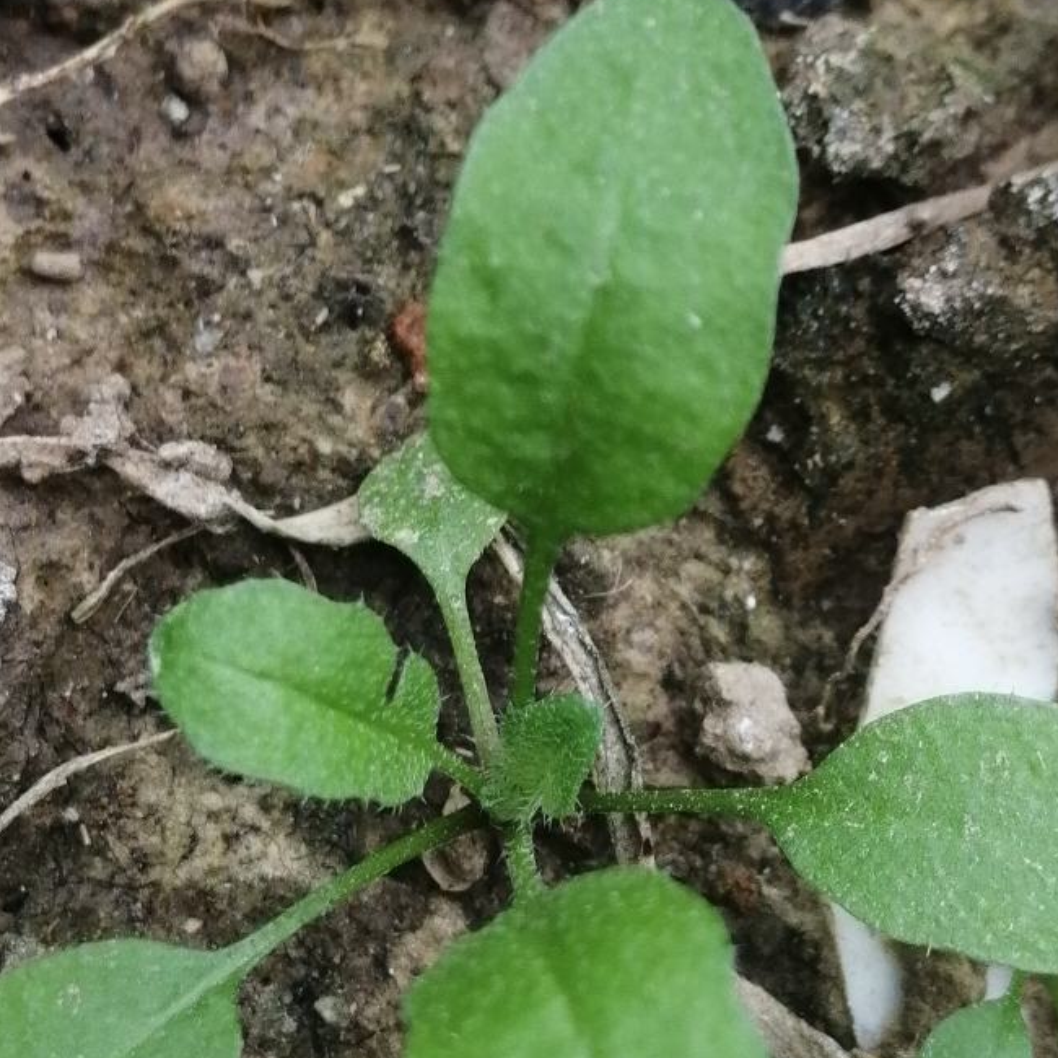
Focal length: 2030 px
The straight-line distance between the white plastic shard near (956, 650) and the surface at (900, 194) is 1.8 centimeters.
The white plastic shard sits 7.9 centimeters from the camera.
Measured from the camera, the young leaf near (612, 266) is 6.3 centimeters away.
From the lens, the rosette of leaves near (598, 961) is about 6.3 centimeters away.
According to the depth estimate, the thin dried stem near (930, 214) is 8.0 centimeters from the camera.
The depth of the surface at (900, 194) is 8.1 centimeters.
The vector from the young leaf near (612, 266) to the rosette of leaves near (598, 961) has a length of 2.2 centimeters.
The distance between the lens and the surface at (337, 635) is 6.8 centimeters.
